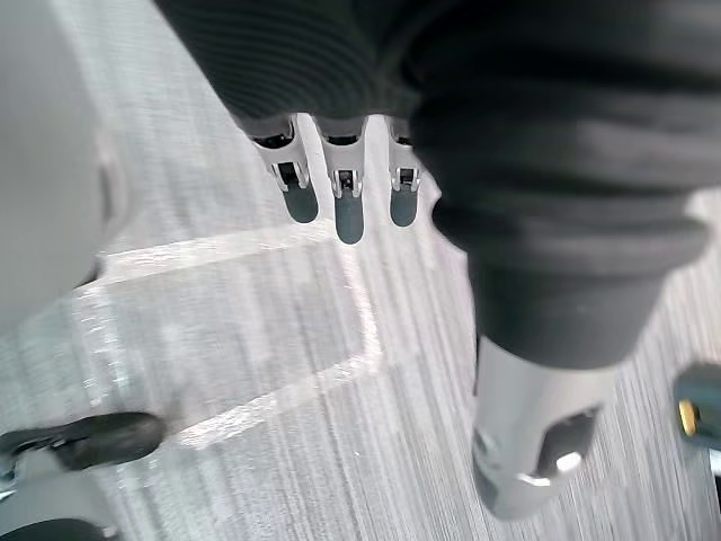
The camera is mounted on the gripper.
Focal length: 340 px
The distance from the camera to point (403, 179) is 0.147 m.
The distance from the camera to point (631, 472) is 1.164 m.
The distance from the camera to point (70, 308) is 0.441 m.
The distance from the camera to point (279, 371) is 0.566 m.
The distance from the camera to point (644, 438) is 1.227 m.
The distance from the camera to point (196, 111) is 0.525 m.
